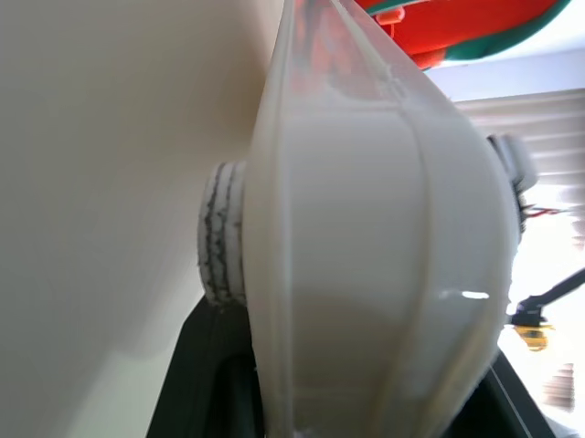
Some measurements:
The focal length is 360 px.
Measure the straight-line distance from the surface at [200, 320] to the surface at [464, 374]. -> 4.9 cm
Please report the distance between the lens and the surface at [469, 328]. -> 6.1 cm
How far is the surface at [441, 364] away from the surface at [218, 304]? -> 4.0 cm
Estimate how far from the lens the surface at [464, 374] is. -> 6.2 cm
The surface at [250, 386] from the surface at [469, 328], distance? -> 3.8 cm
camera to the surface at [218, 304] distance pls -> 6.3 cm
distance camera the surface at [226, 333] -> 6.6 cm
